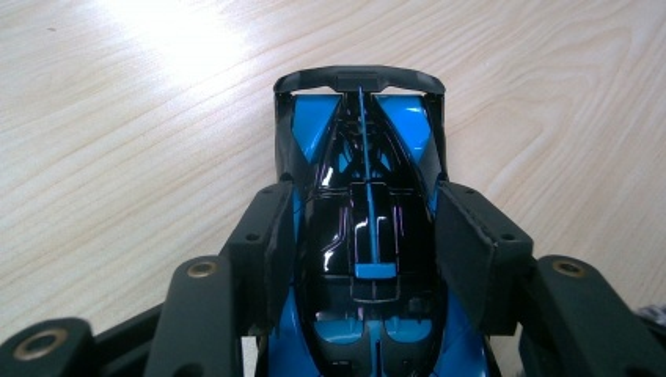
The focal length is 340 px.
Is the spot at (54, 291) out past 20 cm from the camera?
Nope
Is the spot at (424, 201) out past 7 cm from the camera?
Yep
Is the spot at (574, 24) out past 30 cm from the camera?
Nope
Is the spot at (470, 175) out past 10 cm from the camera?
Yep
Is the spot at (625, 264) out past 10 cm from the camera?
Yep
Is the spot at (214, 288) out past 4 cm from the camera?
Yep
